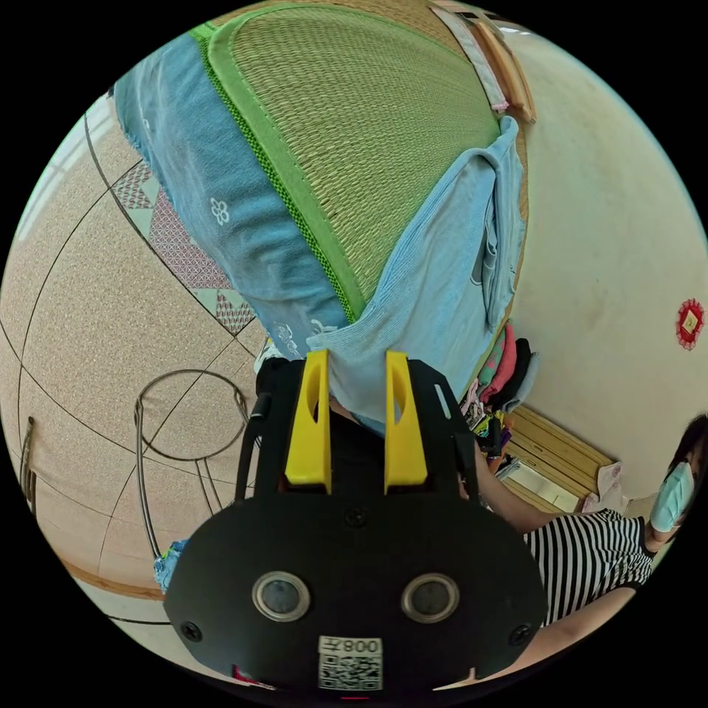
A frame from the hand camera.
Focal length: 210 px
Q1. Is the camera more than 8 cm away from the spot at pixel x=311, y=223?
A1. Yes

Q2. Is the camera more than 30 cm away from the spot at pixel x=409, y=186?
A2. No

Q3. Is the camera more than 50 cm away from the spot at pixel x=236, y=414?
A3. Yes

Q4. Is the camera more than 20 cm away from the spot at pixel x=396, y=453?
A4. No

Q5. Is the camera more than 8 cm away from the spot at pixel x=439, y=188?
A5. Yes

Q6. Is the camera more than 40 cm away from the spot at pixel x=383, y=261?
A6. No

